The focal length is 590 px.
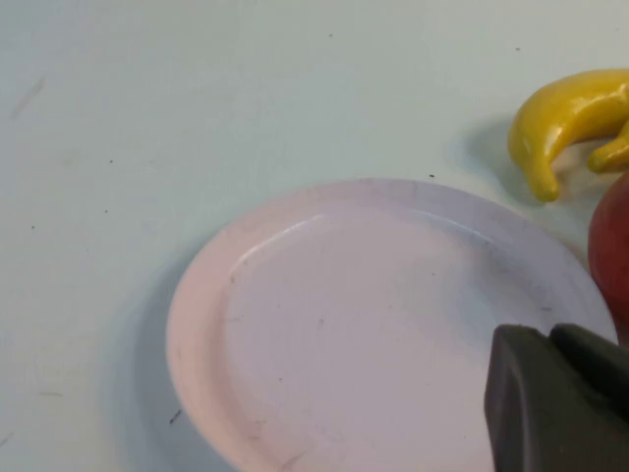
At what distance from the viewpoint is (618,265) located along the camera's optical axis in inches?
9.66

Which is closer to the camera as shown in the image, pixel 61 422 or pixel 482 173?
pixel 61 422

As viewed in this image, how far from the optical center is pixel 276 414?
24.1cm

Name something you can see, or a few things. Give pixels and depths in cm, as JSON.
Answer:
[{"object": "pink plate", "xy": [296, 324], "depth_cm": 27.3}]

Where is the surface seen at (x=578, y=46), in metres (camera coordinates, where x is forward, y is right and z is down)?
(0.450, 0.201, -0.148)

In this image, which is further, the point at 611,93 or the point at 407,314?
the point at 611,93

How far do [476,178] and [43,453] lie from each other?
0.258 metres

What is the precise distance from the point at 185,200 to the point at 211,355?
0.117 m

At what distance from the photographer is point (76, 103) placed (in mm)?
433

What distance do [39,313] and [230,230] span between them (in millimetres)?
100

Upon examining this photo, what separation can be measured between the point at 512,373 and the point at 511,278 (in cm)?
19.7

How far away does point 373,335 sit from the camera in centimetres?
26.7

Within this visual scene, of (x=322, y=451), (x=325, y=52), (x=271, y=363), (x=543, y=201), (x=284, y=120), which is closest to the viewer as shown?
(x=322, y=451)

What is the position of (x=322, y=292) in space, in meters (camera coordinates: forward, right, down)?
(0.286, 0.006, 0.024)

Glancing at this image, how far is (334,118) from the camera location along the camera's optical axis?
1.313 feet

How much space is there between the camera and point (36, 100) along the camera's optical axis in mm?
439

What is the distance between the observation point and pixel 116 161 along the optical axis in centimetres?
37.9

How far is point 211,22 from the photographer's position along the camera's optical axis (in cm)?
52.4
